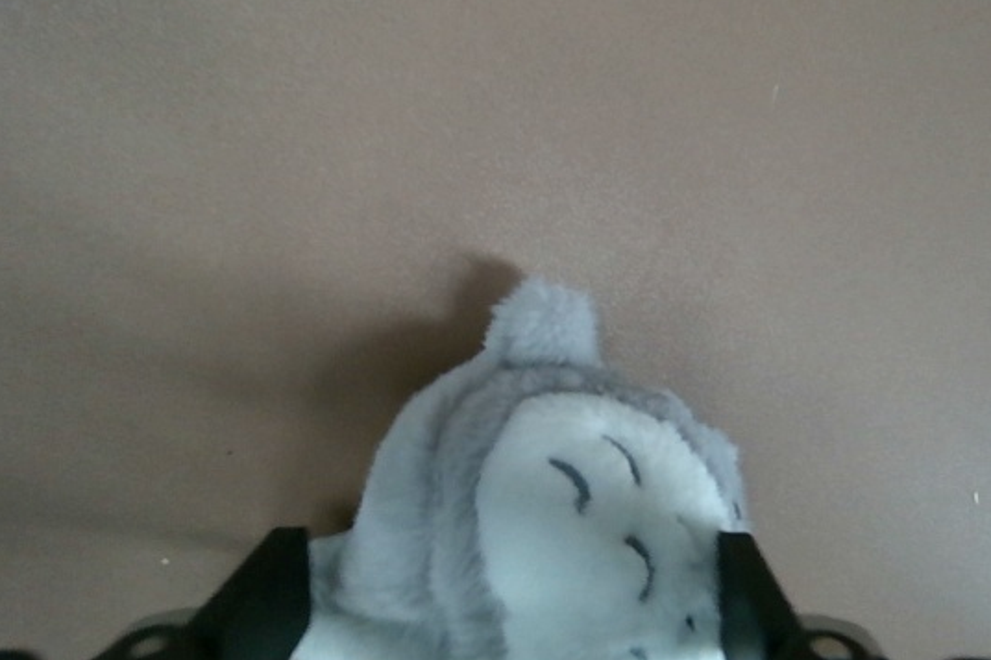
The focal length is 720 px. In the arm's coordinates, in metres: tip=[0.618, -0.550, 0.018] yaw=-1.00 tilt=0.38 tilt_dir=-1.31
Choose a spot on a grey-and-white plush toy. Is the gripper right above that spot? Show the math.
Grey-and-white plush toy: pixel (520, 586)
Where the gripper would land: (511, 574)
Offset right in the image ≈ -0.006 m
Offset up in the image ≈ 0.015 m
Image right, in the arm's axes = (cos(yaw), sin(yaw)) = (cos(-1.00), sin(-1.00)) = (0.540, -0.841)
Image up, in the arm's axes = (-sin(yaw), cos(yaw)) = (0.841, 0.540)
Move = offset right × image right + offset up × image up = -0.006 × (0.540, -0.841) + 0.015 × (0.841, 0.540) = (0.009, 0.013) m
New position = tip + move = (0.618, -0.550) + (0.009, 0.013) = (0.627, -0.537) m
Length of the move = √(0.009² + 0.013²) = 0.016 m
Lined up (within 0.02 m)? 0.016 < 0.02, so yes
